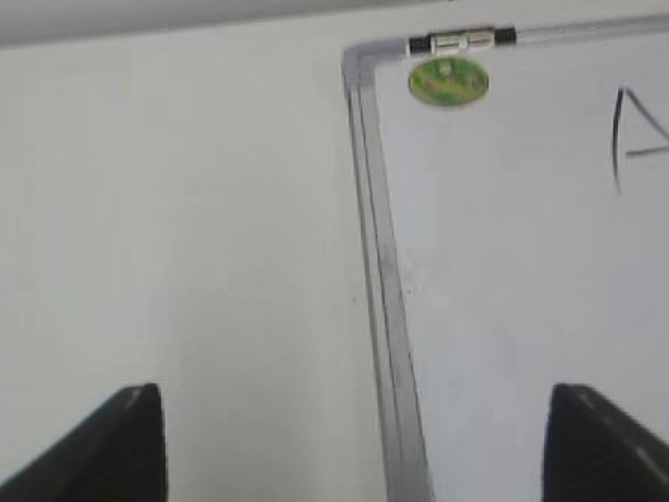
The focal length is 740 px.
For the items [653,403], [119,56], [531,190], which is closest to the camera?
[653,403]

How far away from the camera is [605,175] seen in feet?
1.487

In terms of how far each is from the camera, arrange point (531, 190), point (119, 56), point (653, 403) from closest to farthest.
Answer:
point (653, 403) < point (531, 190) < point (119, 56)

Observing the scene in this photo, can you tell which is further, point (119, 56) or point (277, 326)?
point (119, 56)

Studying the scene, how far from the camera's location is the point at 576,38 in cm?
53.1

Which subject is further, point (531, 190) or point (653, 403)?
point (531, 190)

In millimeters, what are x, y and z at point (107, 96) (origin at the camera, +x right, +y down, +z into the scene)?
(-166, -112, 538)

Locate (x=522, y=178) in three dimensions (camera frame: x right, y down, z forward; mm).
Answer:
(116, -45, 458)

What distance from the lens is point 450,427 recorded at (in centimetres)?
36.5

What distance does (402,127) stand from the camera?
0.492 m

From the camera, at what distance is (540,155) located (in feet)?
1.533

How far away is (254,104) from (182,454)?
0.256 m

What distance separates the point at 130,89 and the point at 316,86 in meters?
0.138

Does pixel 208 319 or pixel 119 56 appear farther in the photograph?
pixel 119 56

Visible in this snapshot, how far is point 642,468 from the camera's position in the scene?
0.090 meters

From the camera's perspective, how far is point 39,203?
0.479 m

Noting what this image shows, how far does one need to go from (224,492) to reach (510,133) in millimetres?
283

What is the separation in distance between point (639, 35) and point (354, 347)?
1.043 ft

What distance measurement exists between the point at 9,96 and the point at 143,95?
3.99 inches

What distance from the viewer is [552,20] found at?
21.56 inches

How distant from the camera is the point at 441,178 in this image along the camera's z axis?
46.3 cm

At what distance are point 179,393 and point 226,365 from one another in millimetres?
28

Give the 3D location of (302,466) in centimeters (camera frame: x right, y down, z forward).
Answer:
(-1.5, 10.5, 36.1)
